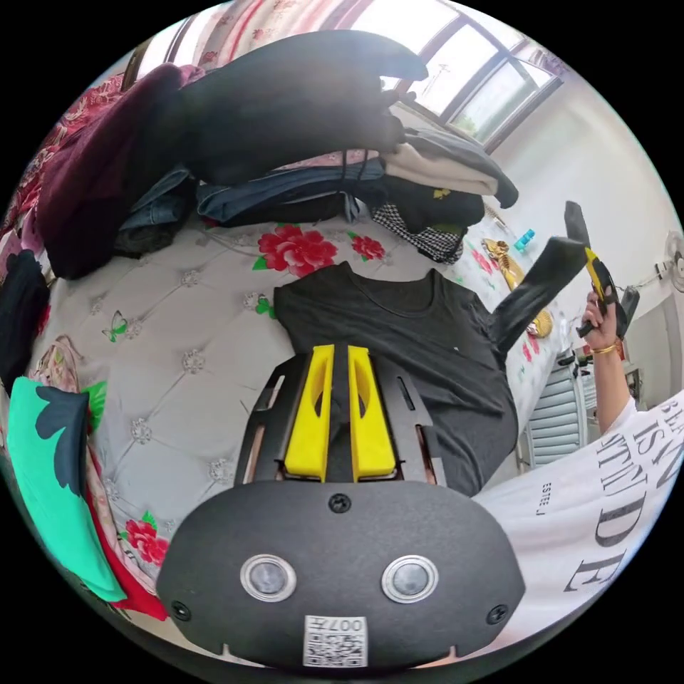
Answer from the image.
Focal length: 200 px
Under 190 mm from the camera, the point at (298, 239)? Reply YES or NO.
NO
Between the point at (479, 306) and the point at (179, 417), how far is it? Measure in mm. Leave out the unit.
654
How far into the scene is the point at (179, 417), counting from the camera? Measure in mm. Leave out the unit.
176
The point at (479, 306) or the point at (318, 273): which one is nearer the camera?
point at (318, 273)
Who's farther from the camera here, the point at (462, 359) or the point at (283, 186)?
point at (462, 359)
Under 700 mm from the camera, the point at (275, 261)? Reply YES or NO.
YES
